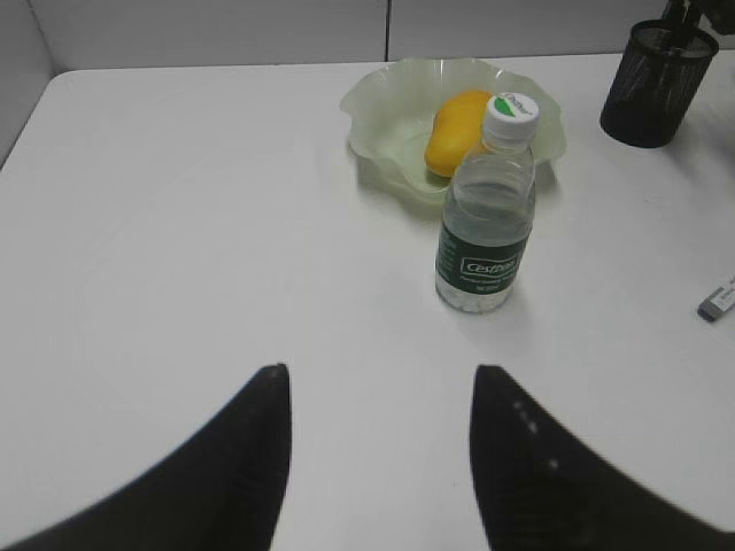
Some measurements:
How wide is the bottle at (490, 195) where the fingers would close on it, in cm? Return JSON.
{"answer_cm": 5.7}
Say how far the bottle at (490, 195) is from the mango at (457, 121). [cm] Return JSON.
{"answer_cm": 19.2}
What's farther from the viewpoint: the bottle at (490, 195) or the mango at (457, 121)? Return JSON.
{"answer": "mango"}
